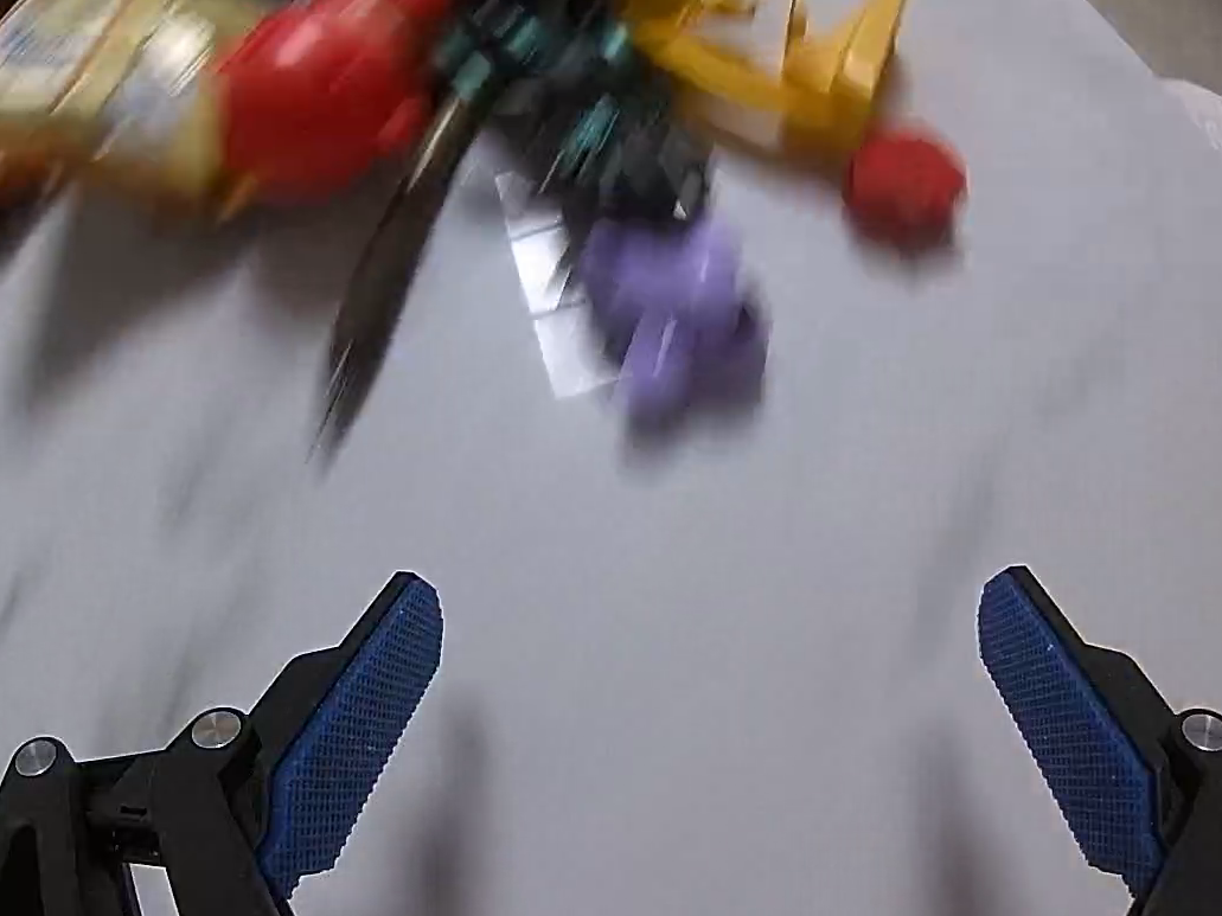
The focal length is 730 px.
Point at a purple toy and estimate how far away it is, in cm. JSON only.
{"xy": [679, 321], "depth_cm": 14.9}
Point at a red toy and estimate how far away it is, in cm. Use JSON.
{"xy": [330, 85], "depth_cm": 13.4}
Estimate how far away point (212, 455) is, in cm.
13.8
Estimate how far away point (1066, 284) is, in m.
0.181
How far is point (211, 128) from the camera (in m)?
0.138
